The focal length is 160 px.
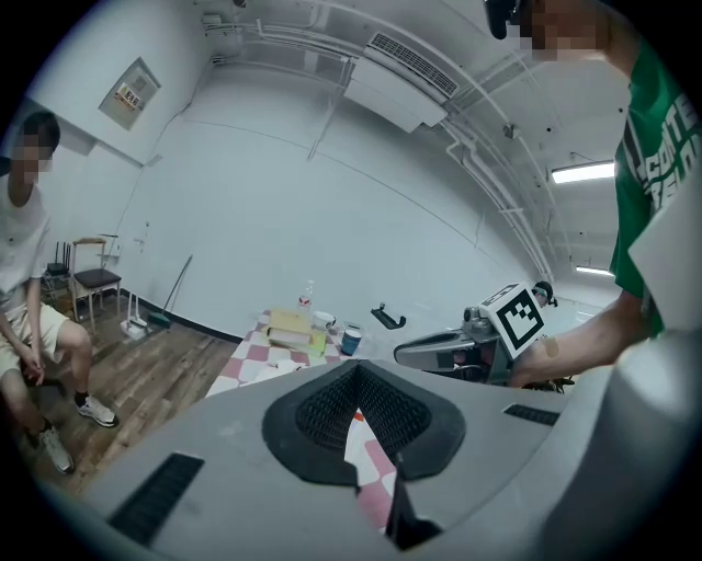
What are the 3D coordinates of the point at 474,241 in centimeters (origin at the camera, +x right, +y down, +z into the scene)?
(188.8, -59.9, 225.2)

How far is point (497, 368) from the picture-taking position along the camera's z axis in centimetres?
13.9

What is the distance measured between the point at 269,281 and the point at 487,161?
3.403m

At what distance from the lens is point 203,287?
1.282m

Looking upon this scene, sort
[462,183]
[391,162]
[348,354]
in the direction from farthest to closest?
[462,183], [391,162], [348,354]

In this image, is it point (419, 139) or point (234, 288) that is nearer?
point (234, 288)

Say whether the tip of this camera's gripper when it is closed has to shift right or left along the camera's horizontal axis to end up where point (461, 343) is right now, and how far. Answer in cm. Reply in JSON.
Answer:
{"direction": "right", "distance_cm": 11.6}

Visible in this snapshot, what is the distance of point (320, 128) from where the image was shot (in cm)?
138.3

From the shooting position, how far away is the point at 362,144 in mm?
1544

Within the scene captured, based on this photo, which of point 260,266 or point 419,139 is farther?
point 419,139

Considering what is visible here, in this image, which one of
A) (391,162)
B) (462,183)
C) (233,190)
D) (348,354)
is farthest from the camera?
(462,183)

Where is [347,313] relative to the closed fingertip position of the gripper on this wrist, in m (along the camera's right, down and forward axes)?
(-0.088, 0.322, 1.663)

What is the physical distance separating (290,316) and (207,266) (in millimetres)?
1310

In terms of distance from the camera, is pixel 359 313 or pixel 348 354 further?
pixel 359 313

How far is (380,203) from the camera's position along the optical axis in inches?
67.21

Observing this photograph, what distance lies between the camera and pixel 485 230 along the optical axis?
231.8 cm

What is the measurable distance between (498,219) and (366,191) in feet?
8.750

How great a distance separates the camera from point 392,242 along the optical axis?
1.814 m

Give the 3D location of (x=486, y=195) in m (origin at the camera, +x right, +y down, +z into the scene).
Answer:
(2.285, -1.459, 2.244)

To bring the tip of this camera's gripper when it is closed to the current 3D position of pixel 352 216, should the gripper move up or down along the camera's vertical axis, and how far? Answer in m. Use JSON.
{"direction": "up", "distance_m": 0.702}

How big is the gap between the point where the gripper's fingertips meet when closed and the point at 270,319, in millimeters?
561

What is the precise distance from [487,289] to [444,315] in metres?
1.155

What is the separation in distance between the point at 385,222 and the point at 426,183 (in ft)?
2.758

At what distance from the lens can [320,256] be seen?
5.238 ft

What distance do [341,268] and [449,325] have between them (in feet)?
6.283

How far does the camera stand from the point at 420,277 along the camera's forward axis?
200.4 centimetres

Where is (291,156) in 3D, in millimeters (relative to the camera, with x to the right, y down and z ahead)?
(-623, -1219, 1355)
